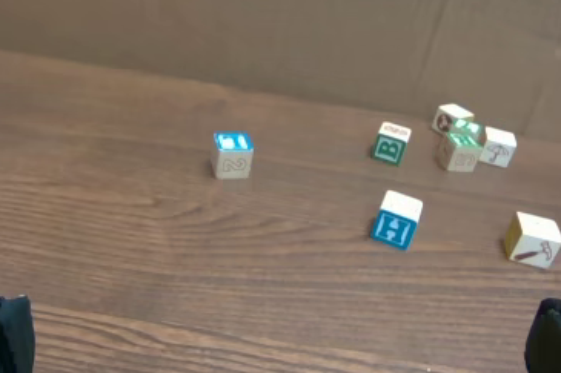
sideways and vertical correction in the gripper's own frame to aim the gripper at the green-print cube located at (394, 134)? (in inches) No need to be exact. The sideways and vertical offset from the gripper's axis to the green-print cube located at (394, 134) is 5 inches to the right and 5 inches down.
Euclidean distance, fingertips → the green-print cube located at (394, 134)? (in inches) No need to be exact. Measured from the fingertips, the green-print cube located at (394, 134) is 17 inches away.
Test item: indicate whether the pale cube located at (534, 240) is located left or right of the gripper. Relative to the gripper, the pale cube located at (534, 240) is on the right.
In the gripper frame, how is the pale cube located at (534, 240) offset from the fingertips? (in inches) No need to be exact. The TCP reaches the pale cube located at (534, 240) after a tool-frame translation of 8 inches to the right, 6 inches down and 10 inches forward.
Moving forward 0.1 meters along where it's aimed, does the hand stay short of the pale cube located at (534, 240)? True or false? True
